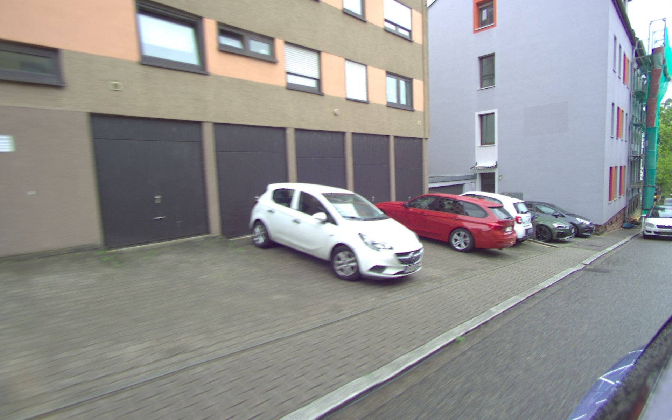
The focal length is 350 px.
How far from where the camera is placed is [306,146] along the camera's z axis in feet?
34.4

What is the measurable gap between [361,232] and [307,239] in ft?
4.16

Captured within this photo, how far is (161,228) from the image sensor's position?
7.60 meters

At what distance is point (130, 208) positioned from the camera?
7162mm

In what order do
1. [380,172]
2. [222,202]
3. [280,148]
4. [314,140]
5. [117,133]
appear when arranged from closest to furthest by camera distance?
[117,133]
[222,202]
[280,148]
[314,140]
[380,172]

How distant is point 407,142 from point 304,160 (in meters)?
5.65

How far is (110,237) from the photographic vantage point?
693 cm

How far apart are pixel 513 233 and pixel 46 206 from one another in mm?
10556

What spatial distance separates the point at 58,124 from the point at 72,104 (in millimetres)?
423

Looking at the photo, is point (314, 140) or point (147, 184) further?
point (314, 140)

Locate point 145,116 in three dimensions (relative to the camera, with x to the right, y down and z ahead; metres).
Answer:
(-3.90, -1.80, 7.28)

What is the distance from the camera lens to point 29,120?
5.97 m

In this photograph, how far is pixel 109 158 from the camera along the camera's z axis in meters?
6.87

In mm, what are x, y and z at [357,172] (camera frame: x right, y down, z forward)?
(902, -1116, 12108)

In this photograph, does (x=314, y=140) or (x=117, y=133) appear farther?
(x=314, y=140)

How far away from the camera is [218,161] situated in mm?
8493

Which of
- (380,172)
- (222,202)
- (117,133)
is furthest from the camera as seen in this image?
(380,172)

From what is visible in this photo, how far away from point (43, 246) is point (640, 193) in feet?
116

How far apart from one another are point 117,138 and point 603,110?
19.8 meters

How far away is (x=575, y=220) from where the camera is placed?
51.3 feet

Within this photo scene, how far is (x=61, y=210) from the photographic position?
6302mm

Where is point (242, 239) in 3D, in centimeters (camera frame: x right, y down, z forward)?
(-221, 80, 862)

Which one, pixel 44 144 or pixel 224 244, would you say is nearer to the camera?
pixel 44 144
